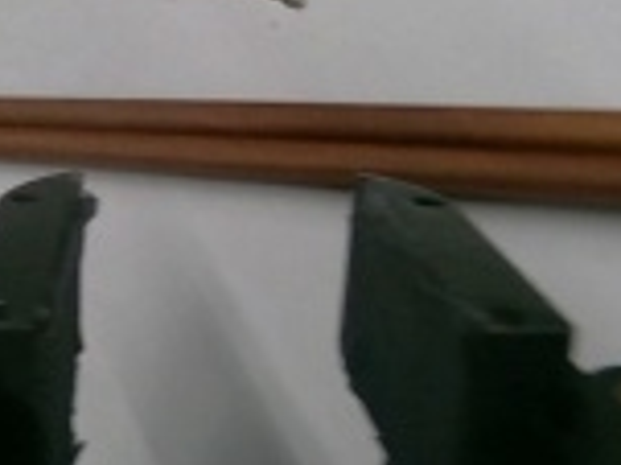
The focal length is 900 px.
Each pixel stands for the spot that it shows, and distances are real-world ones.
| d(pixel (55,318), pixel (421,302)) | 3.3 centimetres |
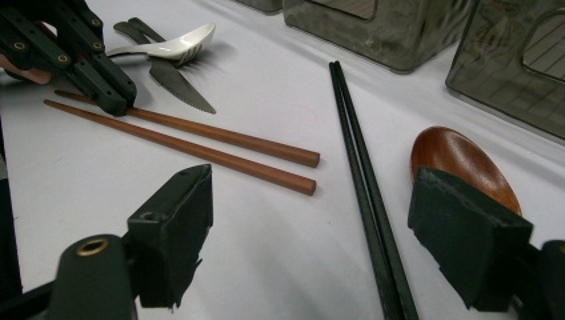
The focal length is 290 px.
| d(pixel (100,110), pixel (72,78)) | 3.6 centimetres |
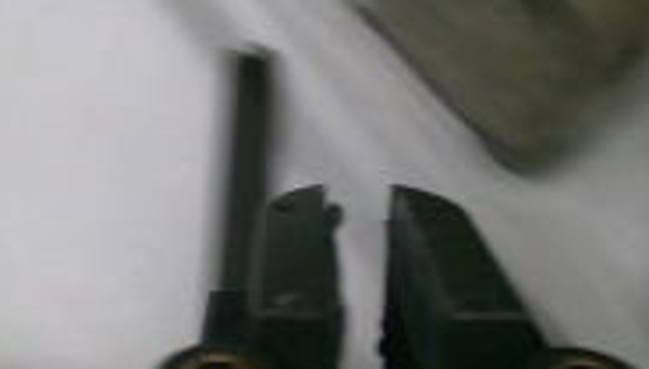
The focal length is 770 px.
| d(pixel (480,353), pixel (299,211)) | 3.4 centimetres |
